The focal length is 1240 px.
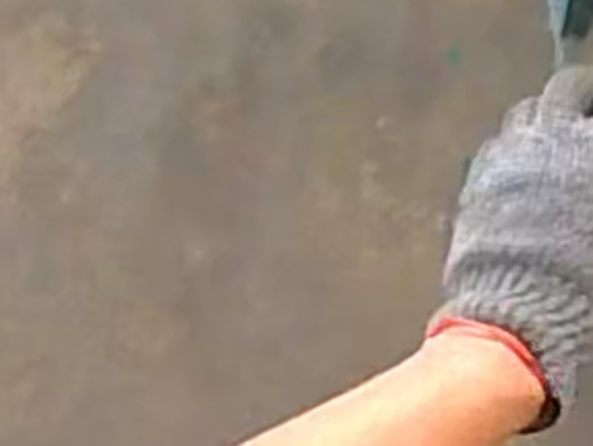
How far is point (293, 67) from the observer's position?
4.571 ft

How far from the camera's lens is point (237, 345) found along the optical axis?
4.636ft

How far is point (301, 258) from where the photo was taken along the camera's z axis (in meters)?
1.40

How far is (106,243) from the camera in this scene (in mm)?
1446

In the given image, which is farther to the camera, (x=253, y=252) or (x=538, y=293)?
(x=253, y=252)

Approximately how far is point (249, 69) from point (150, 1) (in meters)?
0.14

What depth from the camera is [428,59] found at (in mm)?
1344

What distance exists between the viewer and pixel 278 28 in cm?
139.1

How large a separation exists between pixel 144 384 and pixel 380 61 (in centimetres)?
44.8

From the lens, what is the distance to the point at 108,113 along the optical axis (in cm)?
144.3

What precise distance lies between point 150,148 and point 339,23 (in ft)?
0.85

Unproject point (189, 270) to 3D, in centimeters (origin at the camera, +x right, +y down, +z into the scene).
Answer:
(-12.0, 5.3, 143.2)

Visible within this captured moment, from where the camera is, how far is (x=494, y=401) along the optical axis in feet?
1.57

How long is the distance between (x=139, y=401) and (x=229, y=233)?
211mm

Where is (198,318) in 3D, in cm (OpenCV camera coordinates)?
(-11.0, 10.6, 142.6)

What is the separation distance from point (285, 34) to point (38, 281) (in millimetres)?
398

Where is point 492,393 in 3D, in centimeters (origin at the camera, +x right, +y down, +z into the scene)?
(7.5, 6.5, 48.0)

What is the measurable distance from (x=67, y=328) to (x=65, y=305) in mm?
26

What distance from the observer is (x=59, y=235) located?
4.762 feet

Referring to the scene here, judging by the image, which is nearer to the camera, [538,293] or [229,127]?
[538,293]
